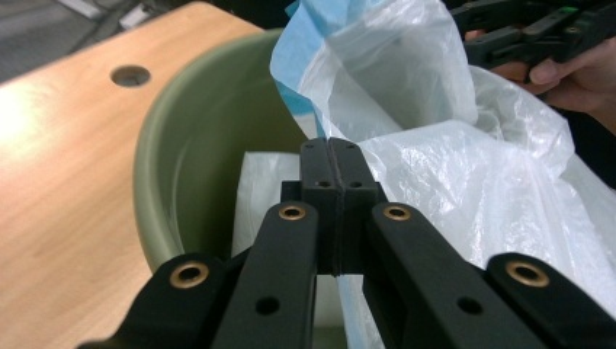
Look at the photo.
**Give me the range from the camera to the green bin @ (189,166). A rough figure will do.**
Around 17 cm.

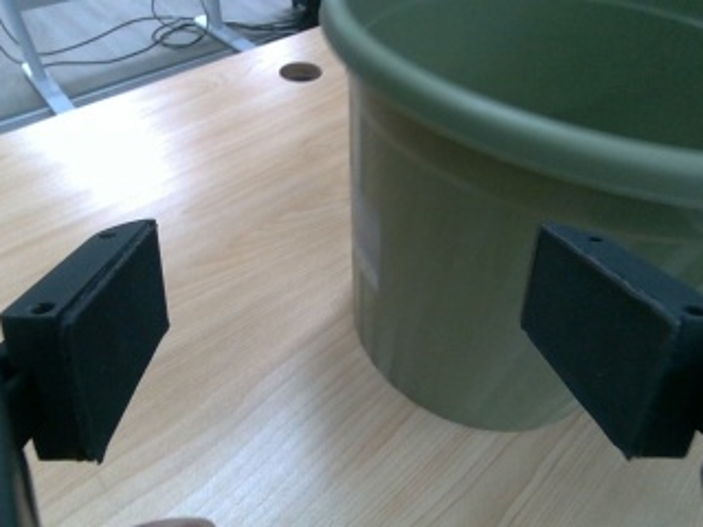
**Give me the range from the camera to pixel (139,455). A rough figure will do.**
Around 25 cm.

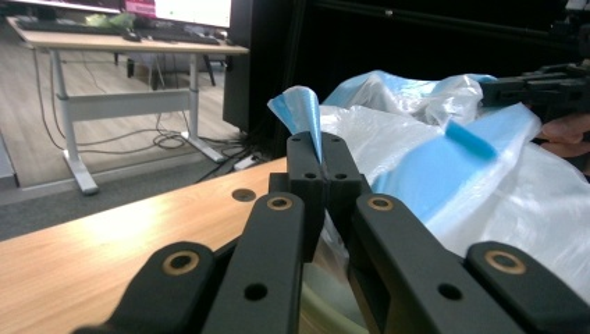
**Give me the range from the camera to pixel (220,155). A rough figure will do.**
Around 207 cm.

